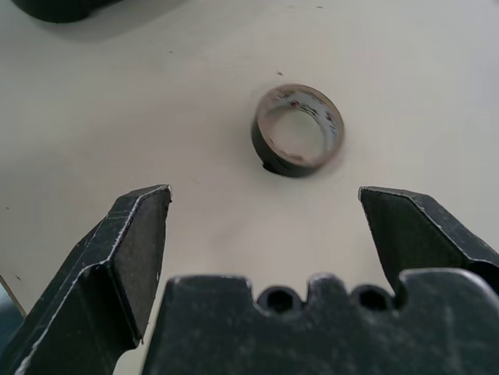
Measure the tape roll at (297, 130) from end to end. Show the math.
Actual span: about 5.8 cm
Endpoints: (285, 176), (310, 87)
Span in the image = sqrt((310 - 285)^2 + (176 - 87)^2) = 92 px
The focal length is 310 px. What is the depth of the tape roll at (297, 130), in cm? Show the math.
Distance from the camera = focal length * actual span / span in the image = 310 * 5.8 / 92 = 19.5 cm
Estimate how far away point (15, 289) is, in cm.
14.1
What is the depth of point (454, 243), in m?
0.06
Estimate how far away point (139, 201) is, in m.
0.08
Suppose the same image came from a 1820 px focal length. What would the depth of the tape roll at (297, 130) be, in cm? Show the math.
Distance from the camera = focal length * actual span / span in the image = 1820 * 5.8 / 92 = 114.7 cm
